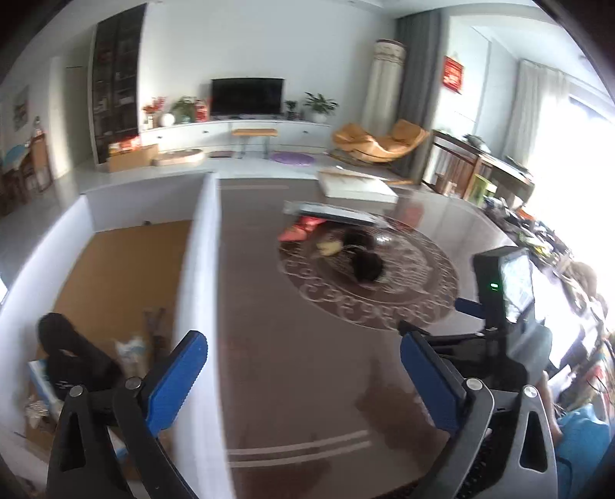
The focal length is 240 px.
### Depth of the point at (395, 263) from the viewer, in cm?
41.5 cm

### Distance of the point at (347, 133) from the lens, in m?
2.233 m

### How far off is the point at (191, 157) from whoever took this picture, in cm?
223.6 cm

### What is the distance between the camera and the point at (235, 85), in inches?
85.7 in

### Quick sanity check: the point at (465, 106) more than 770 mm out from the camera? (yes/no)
yes

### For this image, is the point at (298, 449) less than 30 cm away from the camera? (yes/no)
yes

